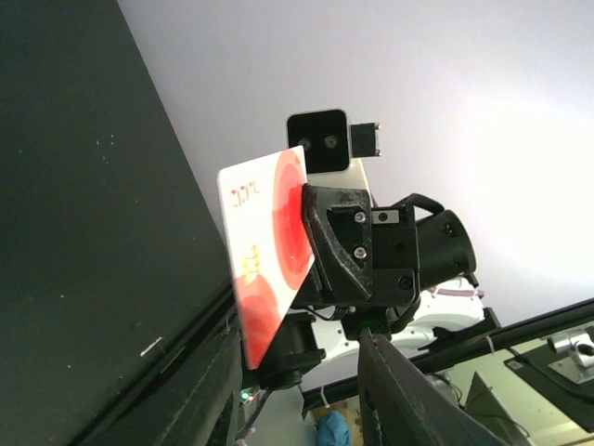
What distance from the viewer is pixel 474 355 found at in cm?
72.0

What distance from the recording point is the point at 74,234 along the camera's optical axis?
357 millimetres

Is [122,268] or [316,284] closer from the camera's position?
[316,284]

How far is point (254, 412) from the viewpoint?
0.53 m

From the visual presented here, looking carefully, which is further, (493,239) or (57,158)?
(493,239)

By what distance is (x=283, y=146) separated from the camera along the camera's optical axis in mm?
754

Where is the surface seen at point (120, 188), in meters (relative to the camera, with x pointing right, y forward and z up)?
(-0.226, 0.461, 0.048)

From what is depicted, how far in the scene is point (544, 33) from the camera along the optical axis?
25.90 inches

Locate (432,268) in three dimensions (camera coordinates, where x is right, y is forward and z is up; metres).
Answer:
(0.103, 0.281, -0.033)

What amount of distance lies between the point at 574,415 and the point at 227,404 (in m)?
0.78

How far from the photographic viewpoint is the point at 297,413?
74.7 cm

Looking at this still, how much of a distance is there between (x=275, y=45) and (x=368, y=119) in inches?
9.46

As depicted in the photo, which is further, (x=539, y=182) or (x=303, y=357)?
(x=539, y=182)

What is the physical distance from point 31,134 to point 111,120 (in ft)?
0.51

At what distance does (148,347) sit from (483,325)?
1.405 feet

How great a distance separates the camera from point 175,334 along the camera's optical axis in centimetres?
46.0

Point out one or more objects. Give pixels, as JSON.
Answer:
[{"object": "card", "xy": [268, 269]}]

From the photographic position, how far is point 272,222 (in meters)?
0.12
